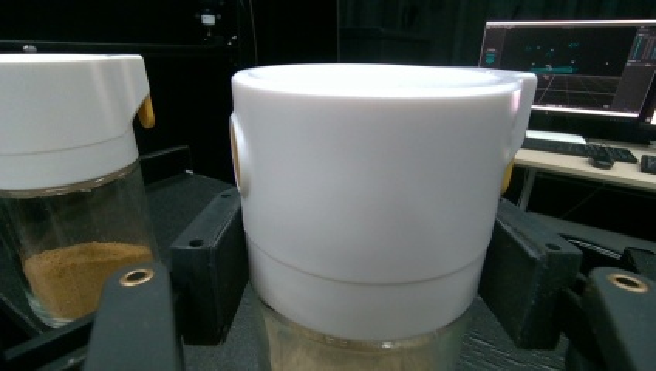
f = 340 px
<question>Need to know the nearer one: the spot at [177, 212] or the spot at [98, 68]. Tell me briefly.</question>
<answer>Closer: the spot at [98, 68]</answer>
<question>Guess how far the spot at [104, 231] is from the lens. Tell me briefly.</question>
<answer>It's roughly 14.0cm from the lens.</answer>
<question>Work out how far the spot at [588, 56] is from the camera's viewpoint. Tell me briefly.</question>
<answer>About 173.7cm.</answer>
<question>What's the z-distance of the spot at [208, 31] from the camera? Tell me briefly.</question>
<answer>It's roughly 105.5cm from the lens.</answer>
<question>Depth to the spot at [461, 164], please. Tell me briefly.</question>
<answer>Roughly 5.7cm.</answer>
<question>In three-dimensional space, how far apart are the spot at [531, 297] and the spot at [104, 231]? Tell me briefly.</question>
<answer>Roughly 15.3cm in a straight line.</answer>
<question>Need depth of the spot at [531, 297] from the camera. Tell me briefly.</question>
<answer>I'd say 7.0cm.</answer>
